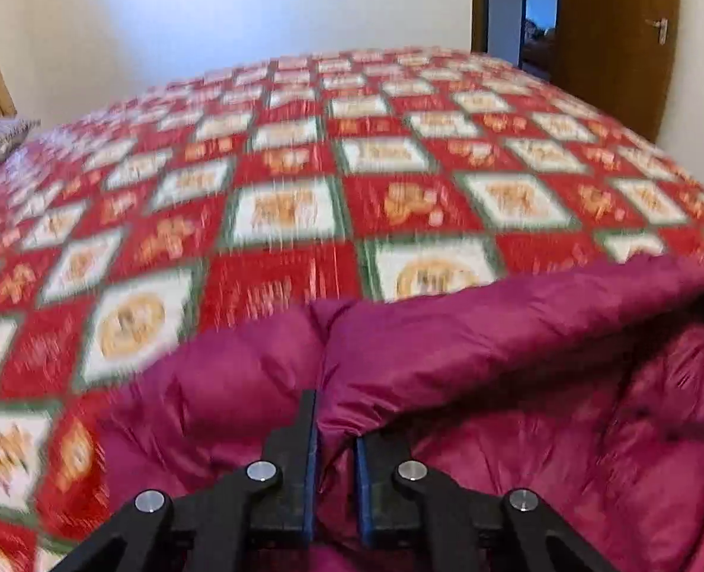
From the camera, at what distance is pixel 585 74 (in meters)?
1.73

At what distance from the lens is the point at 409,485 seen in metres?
0.07

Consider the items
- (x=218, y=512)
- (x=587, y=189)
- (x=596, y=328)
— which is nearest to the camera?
(x=218, y=512)

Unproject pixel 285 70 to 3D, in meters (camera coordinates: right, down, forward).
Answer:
(-0.149, -0.510, 0.743)

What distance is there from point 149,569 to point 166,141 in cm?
53.2

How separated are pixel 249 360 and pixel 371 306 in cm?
5.4

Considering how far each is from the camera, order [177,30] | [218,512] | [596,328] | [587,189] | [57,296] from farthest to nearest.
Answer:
[177,30]
[587,189]
[57,296]
[596,328]
[218,512]

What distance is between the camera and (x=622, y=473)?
0.11 meters

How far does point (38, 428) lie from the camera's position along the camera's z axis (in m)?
0.15

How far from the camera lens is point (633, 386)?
13.8 centimetres

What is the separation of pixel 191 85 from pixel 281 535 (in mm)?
1007

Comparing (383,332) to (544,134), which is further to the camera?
(544,134)

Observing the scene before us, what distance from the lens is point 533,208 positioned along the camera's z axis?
0.28 meters

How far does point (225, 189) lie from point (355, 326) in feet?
0.75

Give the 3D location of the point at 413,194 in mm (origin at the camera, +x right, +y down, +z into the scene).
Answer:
(50, -74, 287)

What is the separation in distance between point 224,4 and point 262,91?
1.33m

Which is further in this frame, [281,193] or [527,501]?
[281,193]

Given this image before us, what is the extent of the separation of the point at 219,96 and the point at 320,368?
673 mm

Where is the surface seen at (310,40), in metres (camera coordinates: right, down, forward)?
(-0.193, -1.264, 1.556)

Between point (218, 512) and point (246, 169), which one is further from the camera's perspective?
point (246, 169)

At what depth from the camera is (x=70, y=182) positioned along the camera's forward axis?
0.40 metres

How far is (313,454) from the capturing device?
8.1 centimetres

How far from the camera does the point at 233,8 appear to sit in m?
1.34
